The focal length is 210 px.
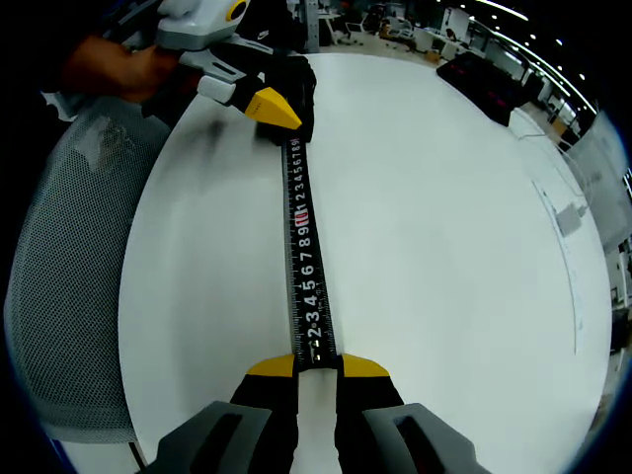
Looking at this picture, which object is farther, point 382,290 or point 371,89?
point 371,89

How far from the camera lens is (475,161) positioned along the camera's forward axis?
189 millimetres

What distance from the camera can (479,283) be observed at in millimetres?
138

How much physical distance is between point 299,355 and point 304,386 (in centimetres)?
3.3

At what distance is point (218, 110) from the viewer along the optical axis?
9.12 inches

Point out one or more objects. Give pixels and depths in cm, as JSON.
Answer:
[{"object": "blade", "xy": [302, 256], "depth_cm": 12.9}, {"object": "case", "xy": [292, 92], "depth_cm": 15.6}]

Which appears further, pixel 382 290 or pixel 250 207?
pixel 250 207

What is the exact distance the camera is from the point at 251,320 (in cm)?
13.2

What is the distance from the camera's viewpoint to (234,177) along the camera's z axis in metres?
0.177

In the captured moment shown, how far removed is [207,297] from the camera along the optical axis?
0.451 feet

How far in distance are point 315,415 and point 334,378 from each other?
3.1 centimetres

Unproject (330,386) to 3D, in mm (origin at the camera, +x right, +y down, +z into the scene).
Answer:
(8, 87, 116)

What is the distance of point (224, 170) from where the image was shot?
7.14 inches

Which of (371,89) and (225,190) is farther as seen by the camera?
(371,89)

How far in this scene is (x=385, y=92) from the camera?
23.7cm

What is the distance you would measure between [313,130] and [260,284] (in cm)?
16.6

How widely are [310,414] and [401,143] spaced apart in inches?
10.12

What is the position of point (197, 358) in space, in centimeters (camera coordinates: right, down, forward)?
(-8.9, 7.9, 12.1)
